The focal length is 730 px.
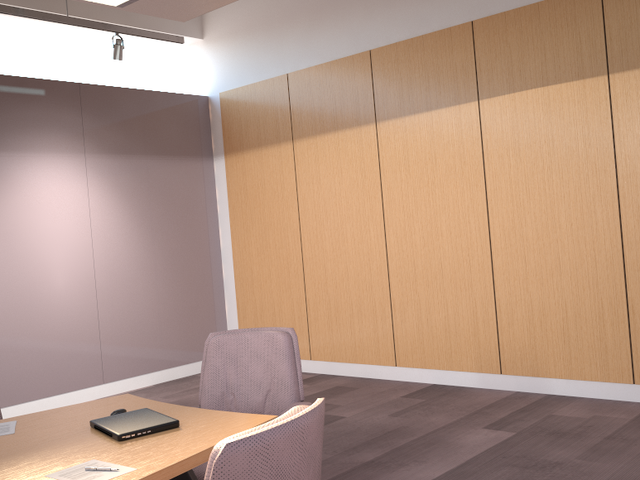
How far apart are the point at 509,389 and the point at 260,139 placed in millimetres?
3637

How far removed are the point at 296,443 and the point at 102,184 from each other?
5895mm

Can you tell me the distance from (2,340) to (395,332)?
3.44 meters

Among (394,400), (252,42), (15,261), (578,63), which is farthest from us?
(252,42)

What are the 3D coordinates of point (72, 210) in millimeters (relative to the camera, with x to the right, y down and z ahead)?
(-2332, -279, 7061)

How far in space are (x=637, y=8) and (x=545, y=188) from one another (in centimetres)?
144

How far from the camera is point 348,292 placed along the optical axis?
277 inches

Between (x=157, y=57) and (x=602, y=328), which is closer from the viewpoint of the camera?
(x=602, y=328)

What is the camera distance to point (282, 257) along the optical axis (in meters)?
7.64

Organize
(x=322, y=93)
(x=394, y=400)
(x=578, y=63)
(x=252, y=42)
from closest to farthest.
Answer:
(x=578, y=63) < (x=394, y=400) < (x=322, y=93) < (x=252, y=42)

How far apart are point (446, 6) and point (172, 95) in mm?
3259

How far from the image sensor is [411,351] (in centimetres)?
659

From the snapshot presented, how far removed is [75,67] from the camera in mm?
7520

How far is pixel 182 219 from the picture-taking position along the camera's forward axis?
797 centimetres

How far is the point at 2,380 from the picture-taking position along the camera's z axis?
6517 mm

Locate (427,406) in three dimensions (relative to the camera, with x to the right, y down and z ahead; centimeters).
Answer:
(83, 129, 567)

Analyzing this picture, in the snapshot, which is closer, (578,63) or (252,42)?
(578,63)

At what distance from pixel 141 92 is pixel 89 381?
2951 millimetres

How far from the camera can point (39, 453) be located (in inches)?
100

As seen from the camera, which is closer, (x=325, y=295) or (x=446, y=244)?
(x=446, y=244)

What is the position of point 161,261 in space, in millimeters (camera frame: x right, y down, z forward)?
(-1644, 219, 7755)

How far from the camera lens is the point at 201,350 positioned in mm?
8062

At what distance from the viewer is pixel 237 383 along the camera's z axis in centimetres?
368
